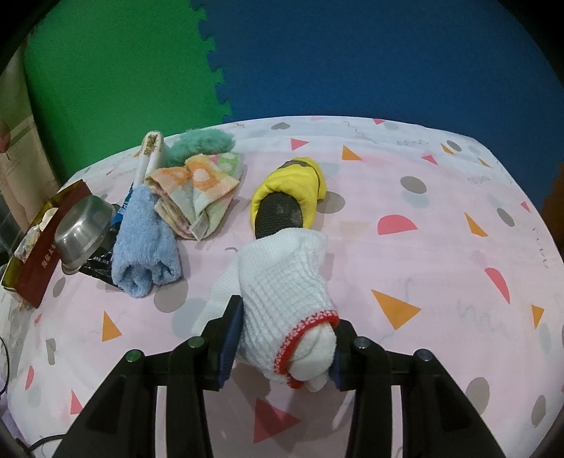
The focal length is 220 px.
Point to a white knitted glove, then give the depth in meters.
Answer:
(285,282), 0.102 meters

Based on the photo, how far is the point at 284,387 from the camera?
10.0 cm

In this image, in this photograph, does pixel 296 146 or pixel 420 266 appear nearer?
pixel 420 266

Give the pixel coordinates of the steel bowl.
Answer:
(82, 228)

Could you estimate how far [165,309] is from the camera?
0.455 feet

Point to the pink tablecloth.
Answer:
(440, 247)

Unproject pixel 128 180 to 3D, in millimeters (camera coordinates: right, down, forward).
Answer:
(-258, -108, 300)

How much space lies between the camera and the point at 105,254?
15.0cm

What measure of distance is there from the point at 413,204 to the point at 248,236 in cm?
15.6

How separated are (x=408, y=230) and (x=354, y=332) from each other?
11.5 cm

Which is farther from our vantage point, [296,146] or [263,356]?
[296,146]

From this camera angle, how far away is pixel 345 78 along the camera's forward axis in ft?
0.93

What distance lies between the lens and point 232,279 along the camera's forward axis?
0.14m

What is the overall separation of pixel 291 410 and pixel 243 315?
0.06 metres

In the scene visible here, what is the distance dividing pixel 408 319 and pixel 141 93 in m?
0.59

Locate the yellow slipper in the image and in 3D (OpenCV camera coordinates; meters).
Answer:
(293, 183), at (0.011, -0.045, 0.160)

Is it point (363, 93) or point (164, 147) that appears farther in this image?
point (363, 93)

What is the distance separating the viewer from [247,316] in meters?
0.10

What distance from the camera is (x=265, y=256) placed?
123 millimetres

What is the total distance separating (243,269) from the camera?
0.411ft

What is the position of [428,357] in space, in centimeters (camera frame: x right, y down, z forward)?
(5.9, 4.5, 6.1)
